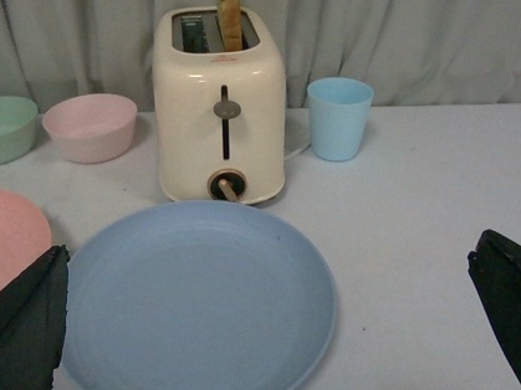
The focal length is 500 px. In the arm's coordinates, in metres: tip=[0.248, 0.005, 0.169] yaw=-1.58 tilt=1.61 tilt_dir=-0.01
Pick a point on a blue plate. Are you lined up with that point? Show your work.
Blue plate: pixel (203, 306)
Going straight down, the gripper lands: below the picture
Error right in the picture ~ -0.023 m
Error up in the picture ~ 0.220 m
Picture right, in the arm's axes = (cos(yaw), sin(yaw)) = (cos(-1.58), sin(-1.58)) = (-0.009, -1.000)
Picture up, in the arm's axes = (-sin(yaw), cos(yaw)) = (1.000, -0.009)
Move = error right * picture right + error up * picture up = -0.023 * (-0.009, -1.000) + 0.220 * (1.000, -0.009) = (0.220, 0.021) m
New position = tip + move = (0.248, 0.005) + (0.220, 0.021) = (0.468, 0.026) m
Length of the move = sqrt(0.220**2 + 0.021**2) = 0.221 m
Lined up (within 0.02 m)? 0.221 >= 0.02, so no
